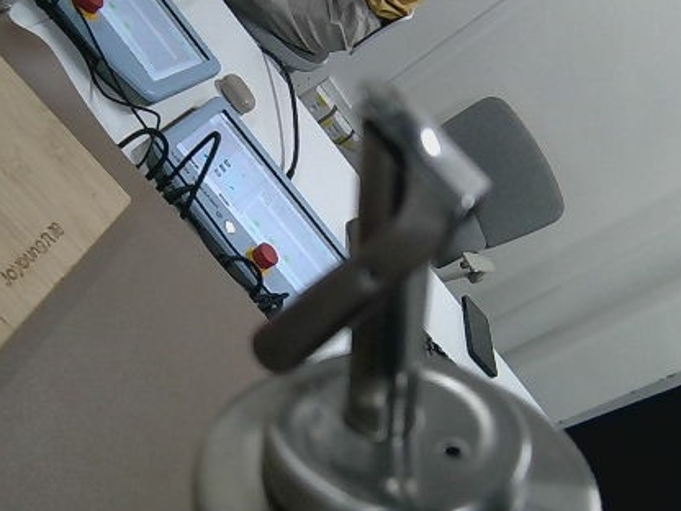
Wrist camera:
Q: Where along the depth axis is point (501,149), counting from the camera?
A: About 2.283 m.
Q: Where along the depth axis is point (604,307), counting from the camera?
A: About 2.553 m.
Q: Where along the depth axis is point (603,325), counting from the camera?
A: About 2.540 m.
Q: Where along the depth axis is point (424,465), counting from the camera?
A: About 0.163 m.
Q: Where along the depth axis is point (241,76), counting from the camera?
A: About 1.148 m.
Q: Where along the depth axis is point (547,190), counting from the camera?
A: About 2.210 m.
